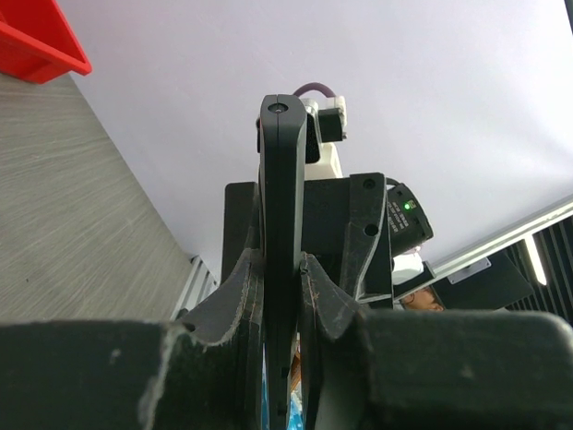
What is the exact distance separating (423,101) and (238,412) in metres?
0.79

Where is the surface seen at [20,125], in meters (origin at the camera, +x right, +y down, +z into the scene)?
(-0.334, -0.112, 0.452)

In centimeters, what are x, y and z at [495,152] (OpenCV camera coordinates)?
(46.5, -13.9, 79.7)

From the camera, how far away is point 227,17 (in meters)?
0.67

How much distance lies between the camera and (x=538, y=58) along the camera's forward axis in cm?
74.3

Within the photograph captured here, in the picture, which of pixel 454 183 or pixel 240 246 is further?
pixel 454 183

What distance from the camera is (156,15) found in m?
0.66

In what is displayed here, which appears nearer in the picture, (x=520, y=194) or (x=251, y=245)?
(x=251, y=245)

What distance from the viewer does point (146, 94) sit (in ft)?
2.29

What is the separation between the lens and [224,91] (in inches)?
27.96

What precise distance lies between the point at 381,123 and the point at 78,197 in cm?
57.7

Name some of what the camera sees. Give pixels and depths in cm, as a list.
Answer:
- remote control (281, 176): 9.7 cm

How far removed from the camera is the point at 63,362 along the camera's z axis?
0.03 meters

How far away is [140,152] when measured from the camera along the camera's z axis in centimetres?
72.5

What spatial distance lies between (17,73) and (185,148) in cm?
30.3

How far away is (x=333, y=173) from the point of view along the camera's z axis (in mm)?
273

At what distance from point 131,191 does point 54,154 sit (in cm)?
18.1

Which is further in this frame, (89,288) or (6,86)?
(6,86)
